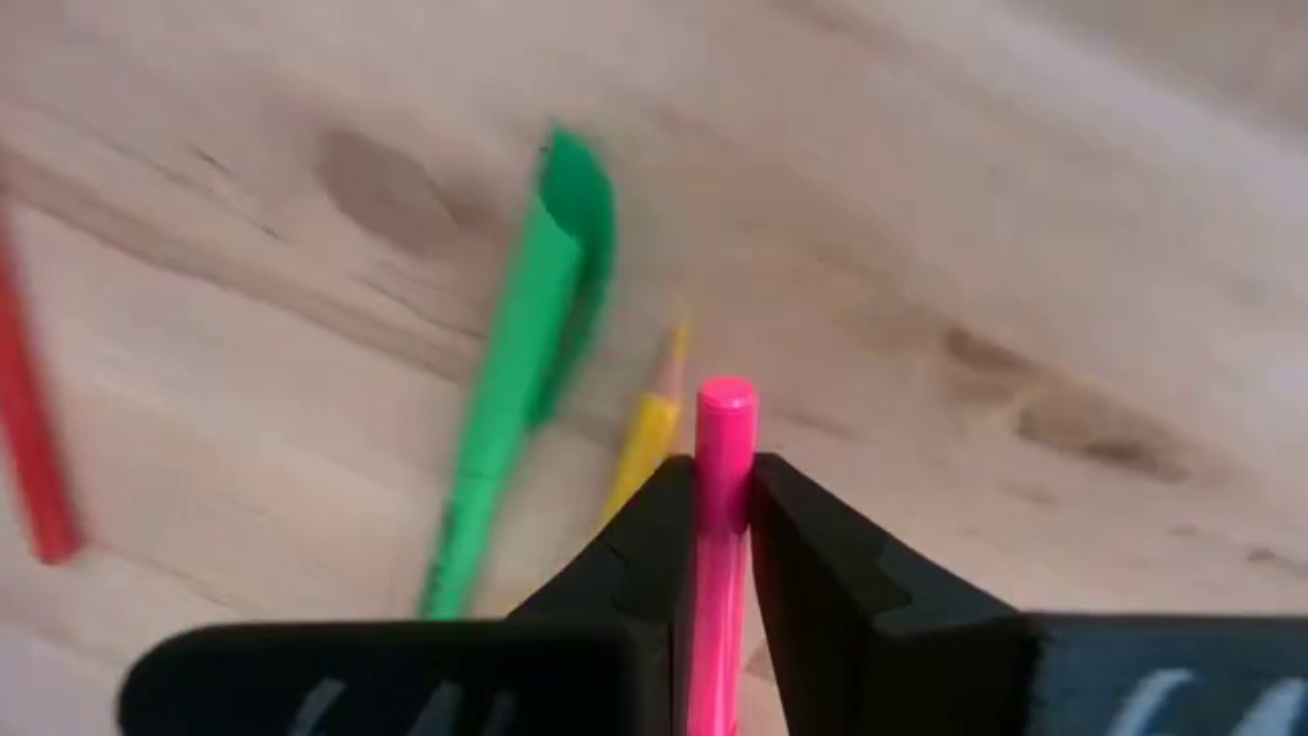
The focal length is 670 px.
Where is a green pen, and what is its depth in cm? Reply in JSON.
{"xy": [546, 317], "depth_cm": 11.1}
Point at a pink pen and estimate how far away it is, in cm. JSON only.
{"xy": [728, 405], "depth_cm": 9.7}
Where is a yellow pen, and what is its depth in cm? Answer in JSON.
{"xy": [650, 436], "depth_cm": 12.2}
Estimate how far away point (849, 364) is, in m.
0.116
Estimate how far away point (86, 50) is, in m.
0.111
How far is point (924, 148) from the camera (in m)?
0.101
